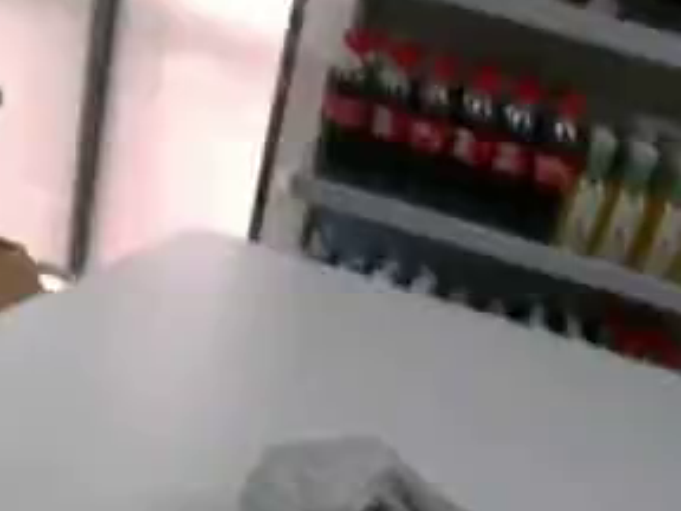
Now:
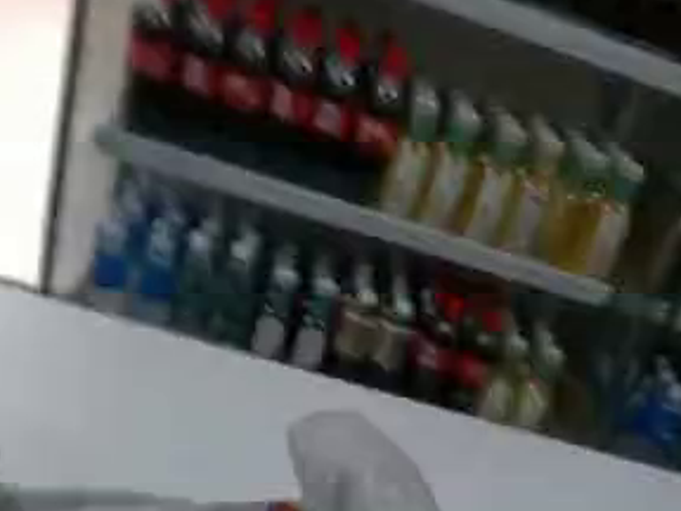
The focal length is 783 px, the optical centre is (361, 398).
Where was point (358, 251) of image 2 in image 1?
[532, 292]
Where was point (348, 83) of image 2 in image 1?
[526, 127]
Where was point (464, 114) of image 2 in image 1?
[642, 151]
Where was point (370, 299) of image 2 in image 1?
[545, 334]
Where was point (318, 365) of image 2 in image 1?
hidden
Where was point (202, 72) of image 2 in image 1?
[390, 120]
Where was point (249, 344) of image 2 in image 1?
hidden
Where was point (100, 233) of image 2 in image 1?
hidden
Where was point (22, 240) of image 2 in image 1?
hidden
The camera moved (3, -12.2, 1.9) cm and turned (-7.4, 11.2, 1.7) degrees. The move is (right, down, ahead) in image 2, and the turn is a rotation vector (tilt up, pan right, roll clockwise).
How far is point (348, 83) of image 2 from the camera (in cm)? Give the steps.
In image 1: (526, 127)
Lens distortion: small
Without the rotation = (526, 127) rotated by (7.4, -11.2, -1.7) degrees = (365, 12)
Disparity in y = 12 - 83 = -71 px
Pixels from centre = 12 - 398 = -386 px
Depth = (focal length * move down - pixels from centre * move ahead) / disparity = (783 * (-12.2) - (-386) * 1.9) / (-71) = (-9552.6 - (-733.4)) / (-71) = -8819.2 / (-71) = 124.2 cm
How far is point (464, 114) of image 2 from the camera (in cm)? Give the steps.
In image 1: (642, 151)
Lens distortion: small
Without the rotation = (642, 151) rotated by (7.4, -11.2, -1.7) degrees = (479, 44)
Disparity in y = 44 - 114 = -70 px
Pixels from centre = 44 - 398 = -354 px
Depth = (focal length * move down - pixels from centre * move ahead) / disparity = (783 * (-12.2) - (-354) * 1.9) / (-70) = (-9552.6 - (-672.6)) / (-70) = -8880 / (-70) = 126.9 cm
